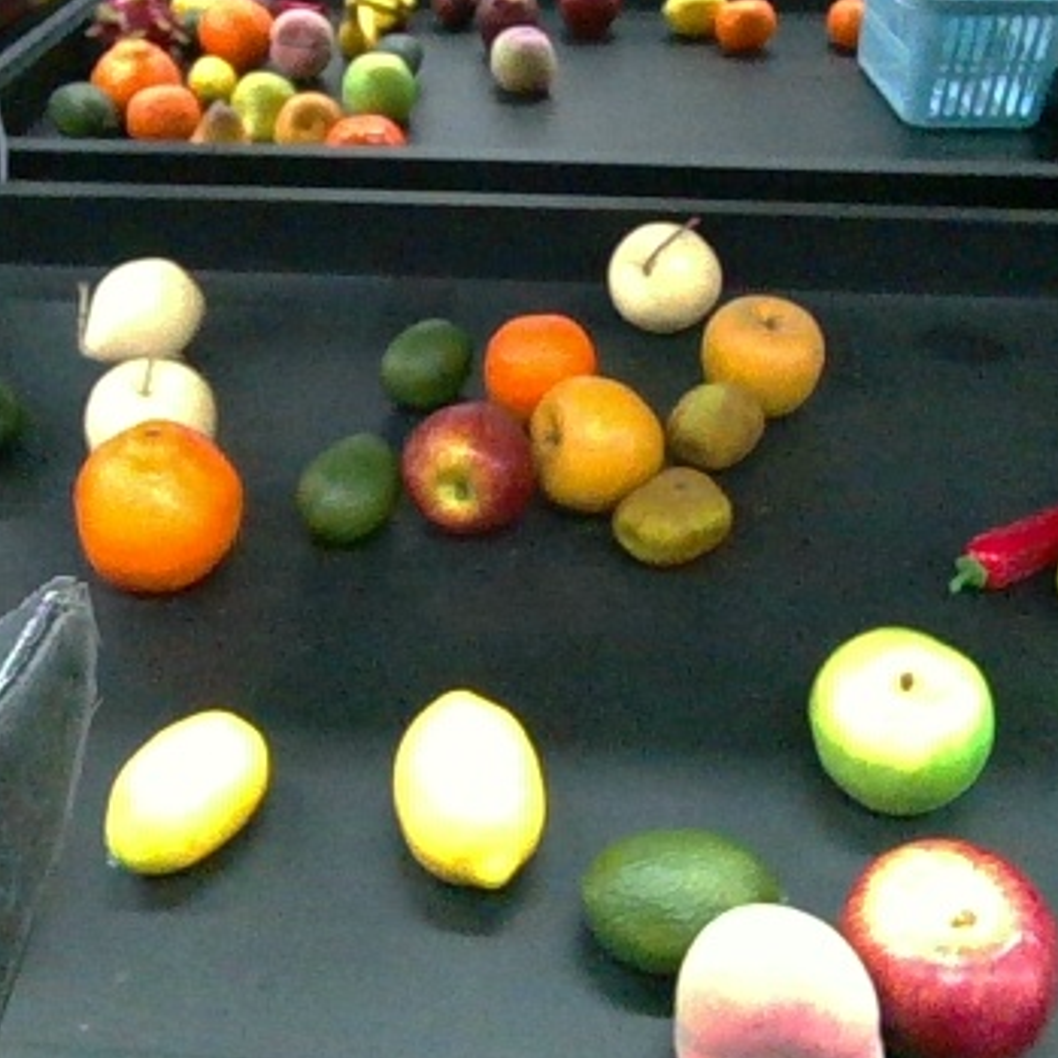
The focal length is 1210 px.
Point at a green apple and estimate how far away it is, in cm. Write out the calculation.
Position in the image: (904, 707)
Endpoints: (901, 629), (901, 813)
Apparent size = 813 - 629 = 184 px
Physical size ≈ 8.6 cm
Depth = focal length × physical size / apparent size = 1210 × 8.6 / 184 = 56.6 cm
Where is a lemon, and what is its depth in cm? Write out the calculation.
Position in the image: (465, 759)
Endpoints: (469, 692), (469, 883)
Apparent size = 883 - 692 = 191 px
Physical size ≈ 8.6 cm
Depth = focal length × physical size / apparent size = 1210 × 8.6 / 191 = 54.5 cm
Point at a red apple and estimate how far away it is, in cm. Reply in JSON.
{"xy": [956, 941], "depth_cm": 45.6}
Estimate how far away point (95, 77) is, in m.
1.377
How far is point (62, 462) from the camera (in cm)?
82.2
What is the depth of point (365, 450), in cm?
76.0
